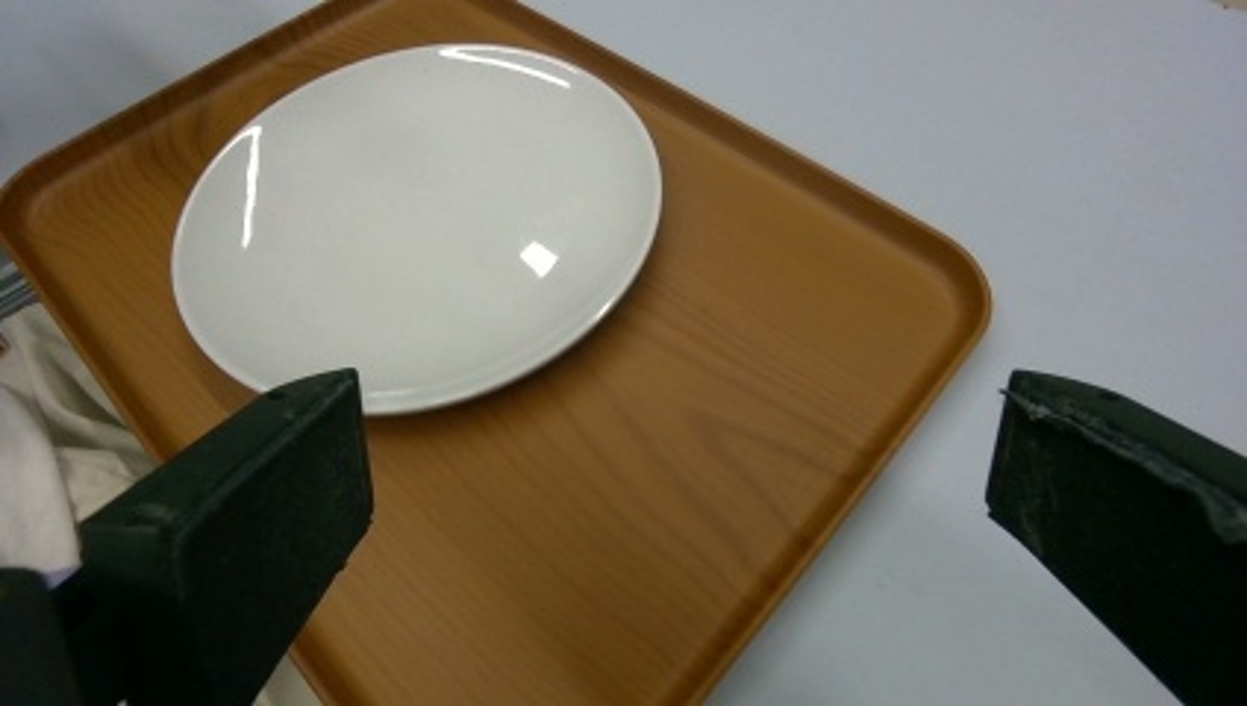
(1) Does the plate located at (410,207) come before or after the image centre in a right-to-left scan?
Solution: after
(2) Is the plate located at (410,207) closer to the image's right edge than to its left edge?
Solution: no
